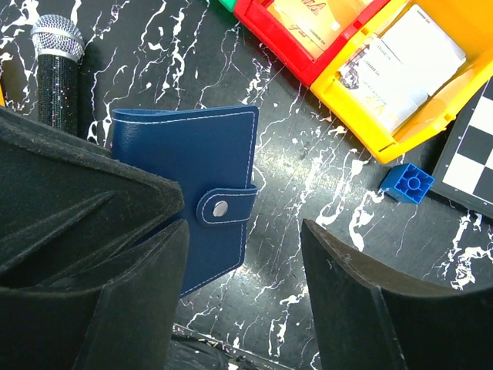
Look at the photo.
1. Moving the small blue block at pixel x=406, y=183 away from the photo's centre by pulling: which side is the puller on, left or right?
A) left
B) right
B
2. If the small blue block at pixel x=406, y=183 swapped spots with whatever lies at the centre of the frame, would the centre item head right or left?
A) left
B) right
B
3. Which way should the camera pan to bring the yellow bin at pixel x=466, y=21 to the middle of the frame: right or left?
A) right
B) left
A
